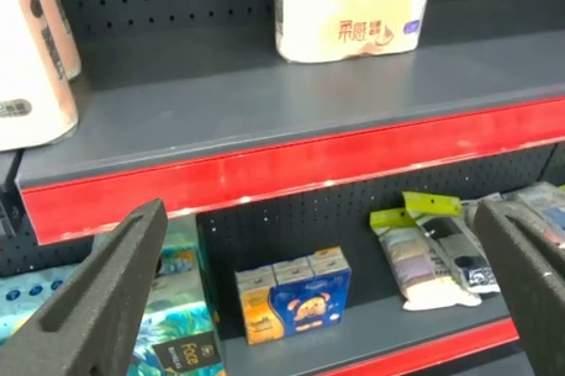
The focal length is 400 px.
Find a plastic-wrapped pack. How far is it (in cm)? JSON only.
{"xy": [432, 290], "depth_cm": 68.1}
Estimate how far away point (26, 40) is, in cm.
27.5
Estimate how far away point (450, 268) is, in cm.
68.8
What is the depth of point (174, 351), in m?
0.508
